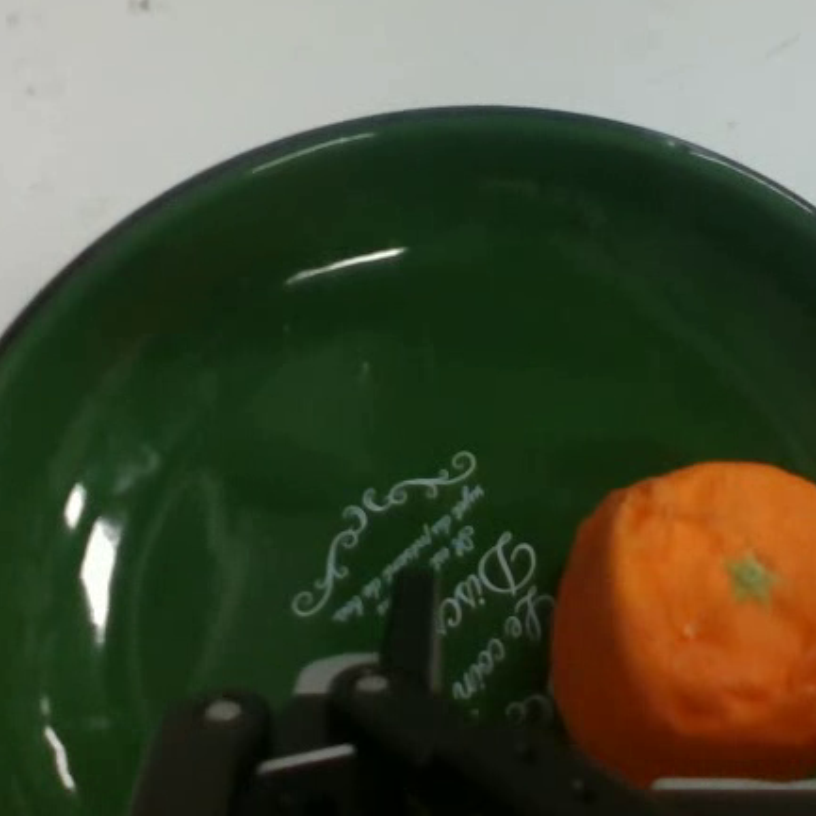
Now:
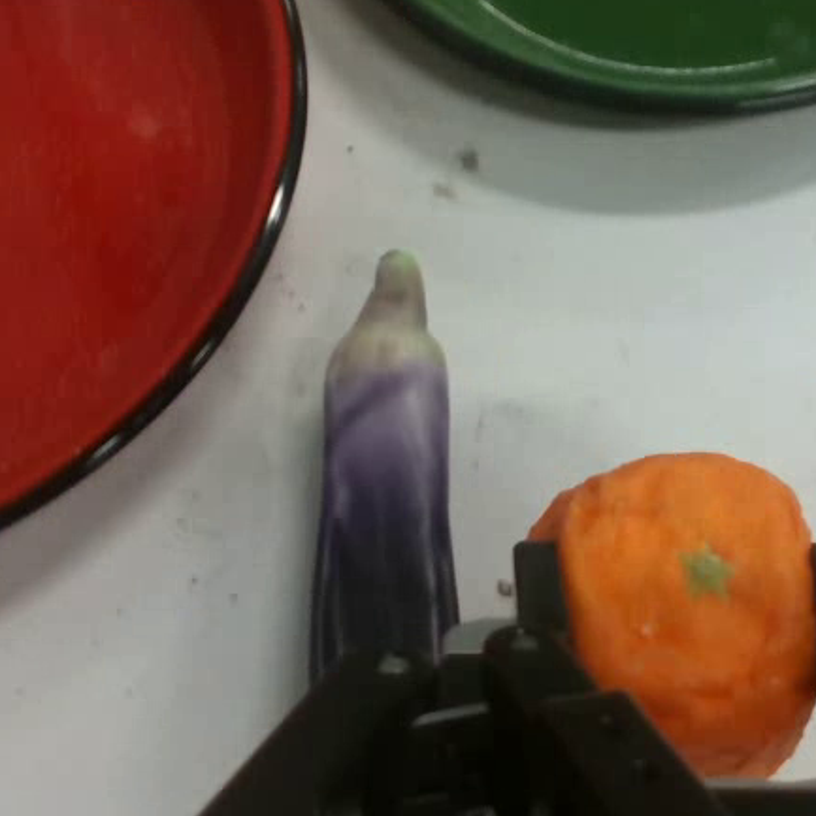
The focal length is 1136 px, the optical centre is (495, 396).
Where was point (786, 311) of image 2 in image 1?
out of view
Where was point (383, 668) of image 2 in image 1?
on the gripper
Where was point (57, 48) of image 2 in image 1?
out of view
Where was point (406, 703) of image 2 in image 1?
on the gripper
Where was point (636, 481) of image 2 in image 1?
moved
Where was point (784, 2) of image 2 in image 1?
out of view
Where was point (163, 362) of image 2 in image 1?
out of view
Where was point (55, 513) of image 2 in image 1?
out of view
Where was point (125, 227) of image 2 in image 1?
out of view
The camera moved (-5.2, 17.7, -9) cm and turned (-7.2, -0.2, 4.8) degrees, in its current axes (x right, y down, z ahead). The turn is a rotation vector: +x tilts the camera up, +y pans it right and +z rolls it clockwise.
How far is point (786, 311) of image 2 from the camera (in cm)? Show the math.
Match in image 1: out of view, so can't triangulate
Depth ~ 29.0 cm
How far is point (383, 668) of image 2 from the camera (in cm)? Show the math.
Match in image 1: it moves with the camera, so can't triangulate
Depth ~ 13.1 cm
